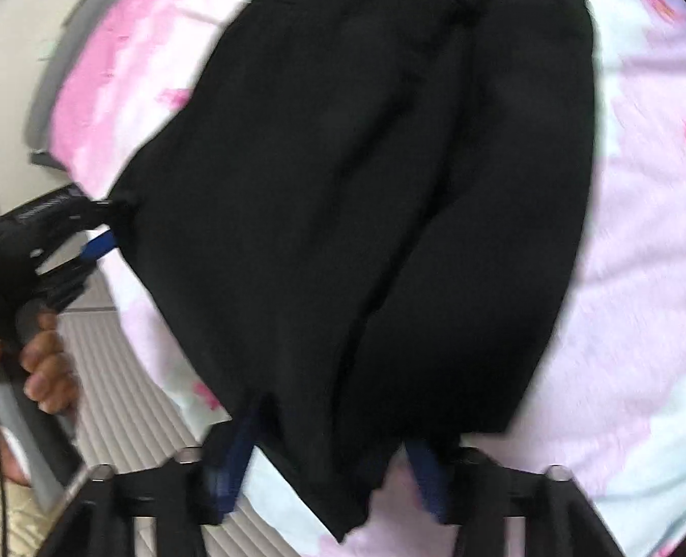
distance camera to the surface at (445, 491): 6.6 cm
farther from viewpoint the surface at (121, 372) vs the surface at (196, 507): the surface at (121, 372)
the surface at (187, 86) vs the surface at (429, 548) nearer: the surface at (429, 548)
